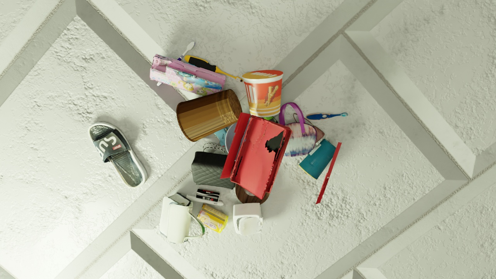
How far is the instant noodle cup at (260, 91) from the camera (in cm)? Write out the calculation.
Edges: (266, 69), (266, 118)
Physical size ≈ 15.0 cm
Size in the image = 118 - 69 = 49 px
Focal length ≈ 360 px
Depth = focal length · physical size / size in the image = 360 · 15.0 / 49 = 110.2 cm
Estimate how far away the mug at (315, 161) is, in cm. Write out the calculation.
Edges: (330, 142), (306, 173)
Physical size ≈ 12.6 cm
Size in the image = √((330 - 306)² + (173 - 142)²) = 39 px
Depth = focal length · physical size / size in the image = 360 · 12.6 / 39 = 116.3 cm
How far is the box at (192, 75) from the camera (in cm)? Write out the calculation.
Edges: (151, 65), (222, 88)
Physical size ≈ 23.2 cm
Size in the image = √((222 - 151)² + (88 - 65)²) = 75 px
Depth = focal length · physical size / size in the image = 360 · 23.2 / 75 = 111.4 cm
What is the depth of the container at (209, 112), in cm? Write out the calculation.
Edges: (178, 124), (241, 107)
Physical size ≈ 20.0 cm
Size in the image = √((241 - 178)² + (124 - 107)²) = 65 px
Depth = focal length · physical size / size in the image = 360 · 20.0 / 65 = 110.8 cm
